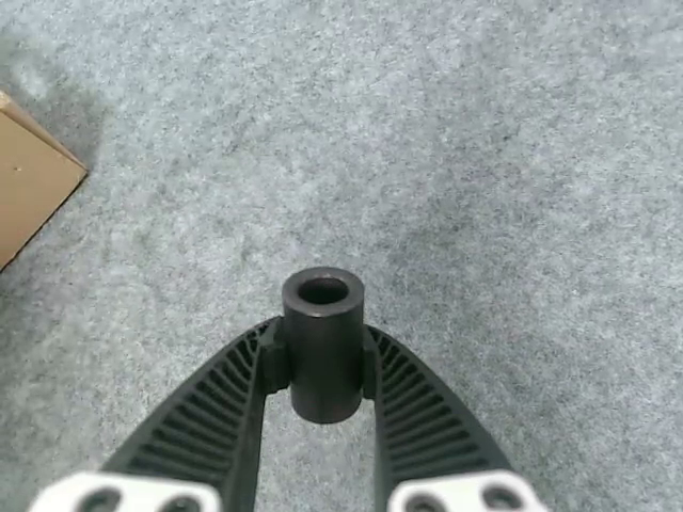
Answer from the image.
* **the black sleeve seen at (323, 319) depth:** 4 inches.
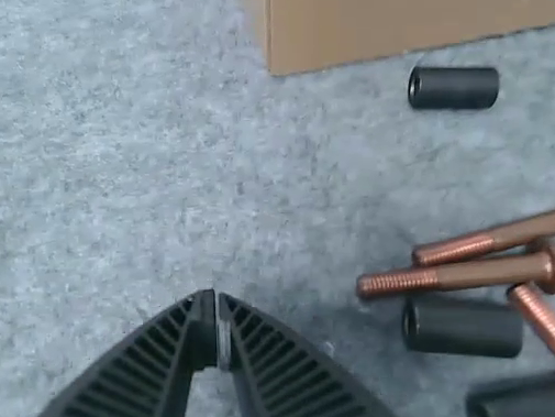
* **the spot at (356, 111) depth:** 7 inches.
